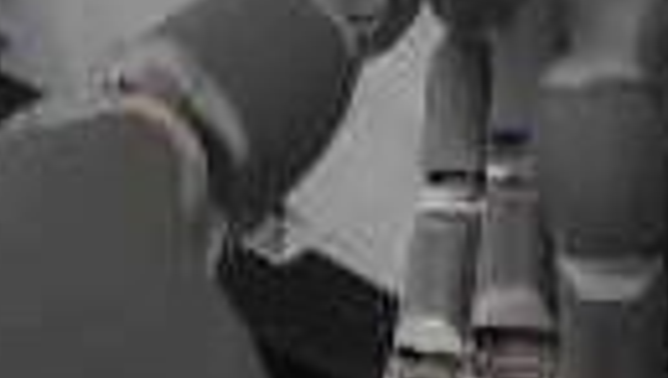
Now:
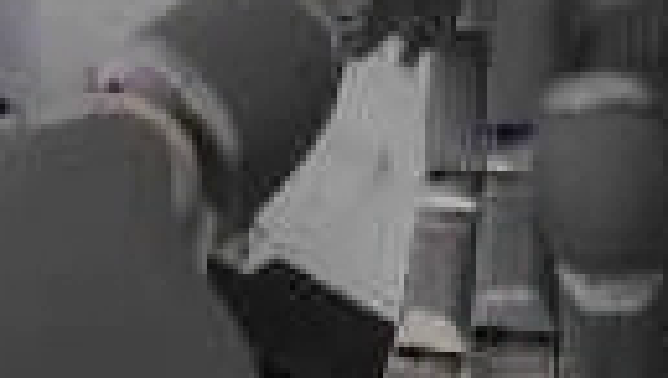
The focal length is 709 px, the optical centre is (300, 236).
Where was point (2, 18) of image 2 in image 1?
out of view
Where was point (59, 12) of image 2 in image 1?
out of view
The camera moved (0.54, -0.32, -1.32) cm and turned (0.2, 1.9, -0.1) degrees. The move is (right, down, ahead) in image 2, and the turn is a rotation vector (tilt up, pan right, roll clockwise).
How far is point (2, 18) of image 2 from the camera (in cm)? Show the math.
In image 1: out of view, so can't triangulate
Depth by eye: about 23.4 cm
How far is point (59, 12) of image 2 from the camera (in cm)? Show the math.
In image 1: out of view, so can't triangulate
Depth by eye: about 18.7 cm
